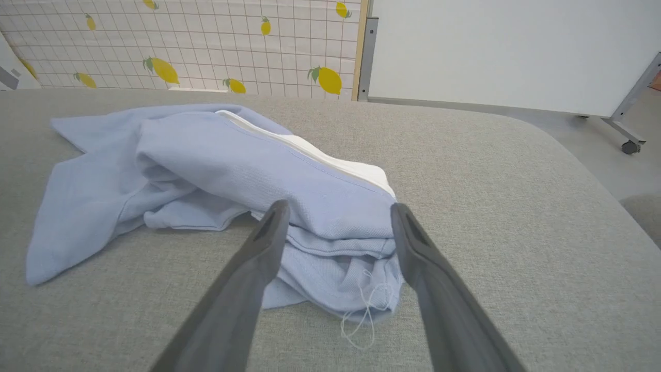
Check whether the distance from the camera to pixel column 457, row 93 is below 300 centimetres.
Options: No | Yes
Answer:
Yes
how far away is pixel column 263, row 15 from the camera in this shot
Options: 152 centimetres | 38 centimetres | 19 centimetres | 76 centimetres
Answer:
76 centimetres
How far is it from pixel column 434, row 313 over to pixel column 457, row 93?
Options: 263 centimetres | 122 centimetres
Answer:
122 centimetres
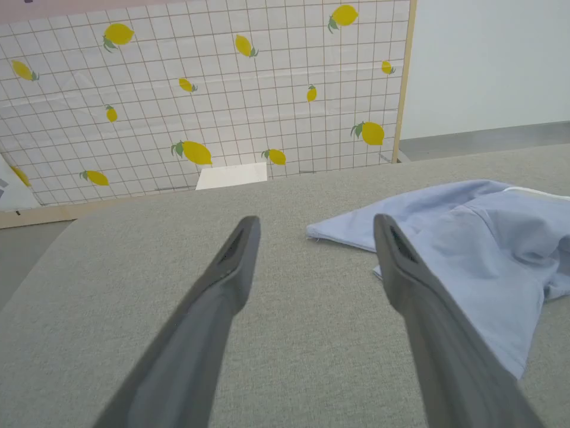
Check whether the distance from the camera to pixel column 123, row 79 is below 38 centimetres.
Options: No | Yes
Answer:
No
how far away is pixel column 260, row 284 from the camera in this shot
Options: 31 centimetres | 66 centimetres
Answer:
31 centimetres
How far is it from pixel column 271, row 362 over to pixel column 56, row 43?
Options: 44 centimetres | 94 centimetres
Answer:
94 centimetres
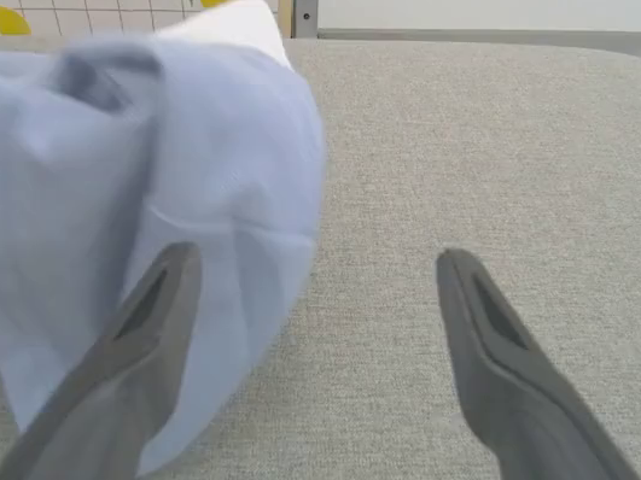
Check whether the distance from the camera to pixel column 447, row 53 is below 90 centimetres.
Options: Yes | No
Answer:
Yes
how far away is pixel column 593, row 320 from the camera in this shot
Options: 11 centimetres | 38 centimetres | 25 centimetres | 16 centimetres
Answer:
25 centimetres
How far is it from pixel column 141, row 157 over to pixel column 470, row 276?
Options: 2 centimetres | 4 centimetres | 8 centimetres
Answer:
8 centimetres
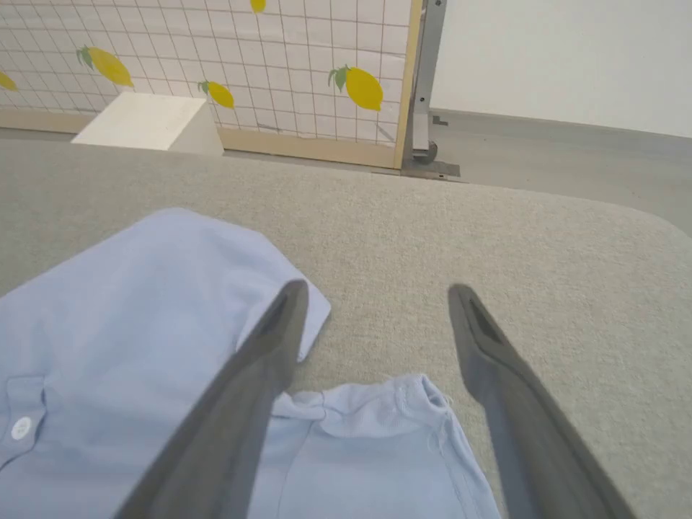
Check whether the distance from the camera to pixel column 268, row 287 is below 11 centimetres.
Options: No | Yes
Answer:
No
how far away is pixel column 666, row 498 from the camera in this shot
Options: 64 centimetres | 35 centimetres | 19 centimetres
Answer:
19 centimetres
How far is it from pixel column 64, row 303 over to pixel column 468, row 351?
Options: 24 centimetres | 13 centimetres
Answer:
24 centimetres
